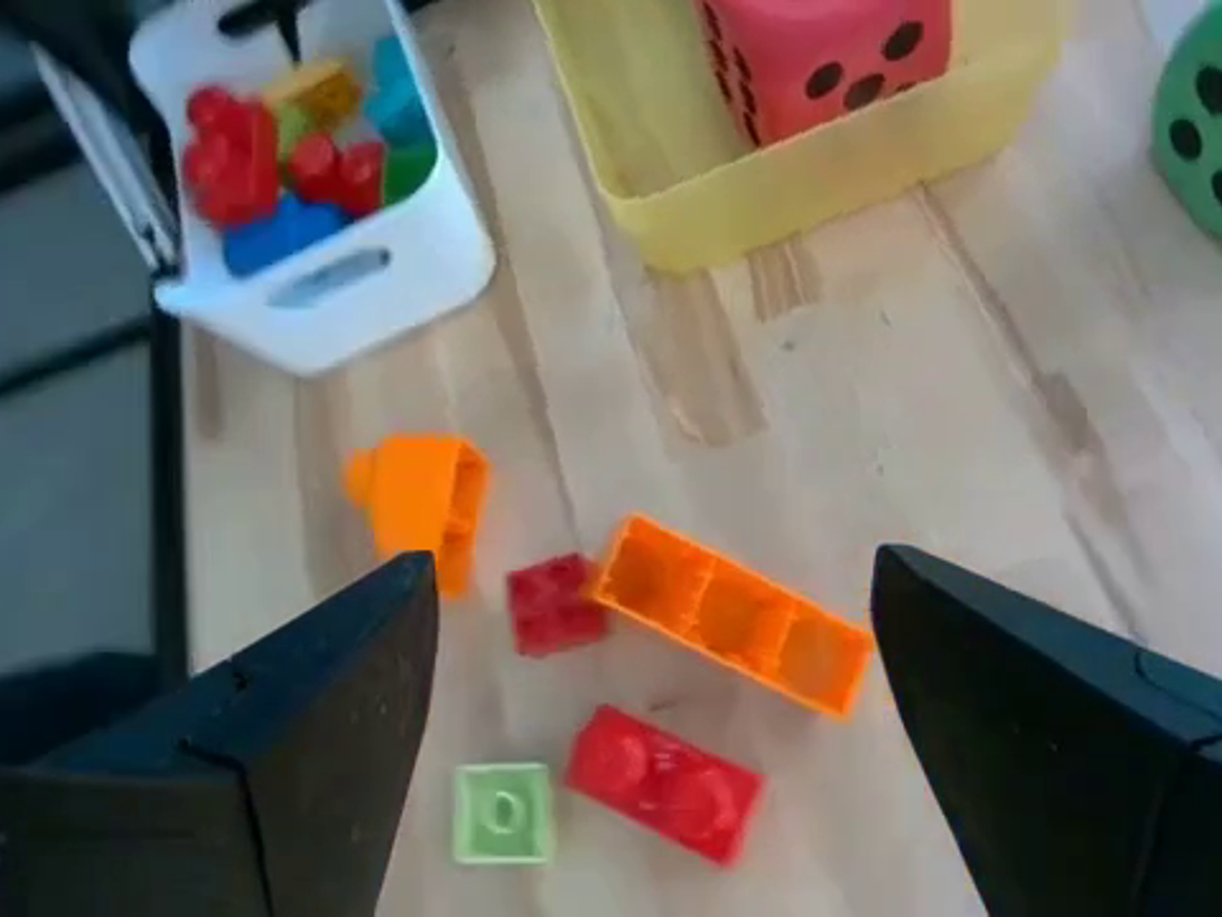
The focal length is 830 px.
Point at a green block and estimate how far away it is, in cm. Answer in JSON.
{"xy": [505, 790], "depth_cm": 29.3}
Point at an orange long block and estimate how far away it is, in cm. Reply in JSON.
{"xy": [668, 582], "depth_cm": 27.7}
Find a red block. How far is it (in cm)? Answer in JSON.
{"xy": [668, 785], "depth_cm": 26.8}
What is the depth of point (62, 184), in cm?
52.7
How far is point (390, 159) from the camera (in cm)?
39.5
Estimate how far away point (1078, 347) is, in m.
0.31
